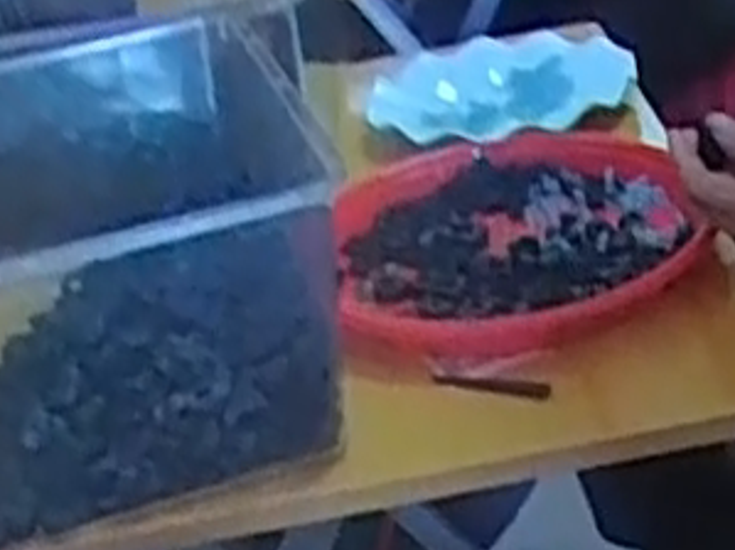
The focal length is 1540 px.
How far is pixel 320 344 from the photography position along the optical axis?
2.382ft

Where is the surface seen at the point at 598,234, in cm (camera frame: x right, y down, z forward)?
(13.0, -2.3, 86.7)

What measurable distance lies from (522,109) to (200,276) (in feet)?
1.198

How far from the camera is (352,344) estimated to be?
2.676ft

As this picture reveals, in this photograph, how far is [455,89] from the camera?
1143 millimetres

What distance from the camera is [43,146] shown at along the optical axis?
0.988 meters

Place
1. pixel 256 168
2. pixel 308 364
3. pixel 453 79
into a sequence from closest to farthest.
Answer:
1. pixel 308 364
2. pixel 256 168
3. pixel 453 79

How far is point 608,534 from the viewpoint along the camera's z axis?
3.690 ft

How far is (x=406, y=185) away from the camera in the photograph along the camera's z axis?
0.954m

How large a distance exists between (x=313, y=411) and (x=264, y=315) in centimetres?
5.5

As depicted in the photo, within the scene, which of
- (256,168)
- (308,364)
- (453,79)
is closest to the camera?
(308,364)

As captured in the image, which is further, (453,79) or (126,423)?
(453,79)

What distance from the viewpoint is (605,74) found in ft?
3.551

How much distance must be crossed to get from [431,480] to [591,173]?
11.34 inches

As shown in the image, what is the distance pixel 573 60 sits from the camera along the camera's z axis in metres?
1.131

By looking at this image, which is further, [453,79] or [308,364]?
[453,79]

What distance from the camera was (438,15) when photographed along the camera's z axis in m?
1.670

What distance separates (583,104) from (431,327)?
1.074ft

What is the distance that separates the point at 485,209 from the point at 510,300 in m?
0.119

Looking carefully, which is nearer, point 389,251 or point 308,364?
point 308,364

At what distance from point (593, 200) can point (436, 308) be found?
133 mm

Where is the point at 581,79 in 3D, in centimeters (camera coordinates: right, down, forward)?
(15.3, -14.1, 110.4)

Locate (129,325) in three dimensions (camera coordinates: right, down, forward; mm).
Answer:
(-124, 27, 828)
